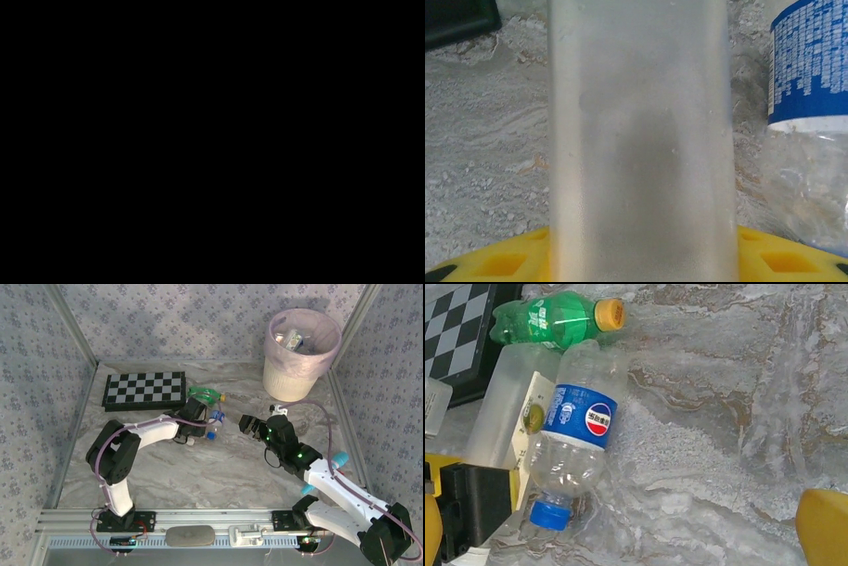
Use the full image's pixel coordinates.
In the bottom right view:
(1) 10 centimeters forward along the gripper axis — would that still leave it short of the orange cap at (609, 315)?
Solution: Yes.
